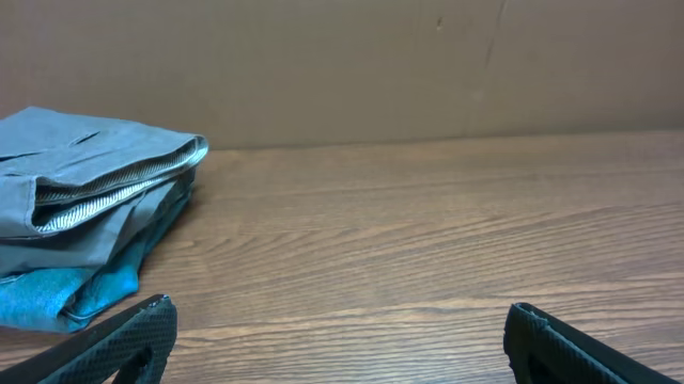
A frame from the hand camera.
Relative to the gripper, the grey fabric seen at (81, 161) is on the left.
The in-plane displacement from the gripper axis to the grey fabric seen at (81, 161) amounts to 8.9 inches to the left and 1.3 inches down.
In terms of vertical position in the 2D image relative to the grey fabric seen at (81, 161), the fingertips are further down.
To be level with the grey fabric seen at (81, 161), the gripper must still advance 8.1 inches.
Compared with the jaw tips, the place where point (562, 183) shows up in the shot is higher.
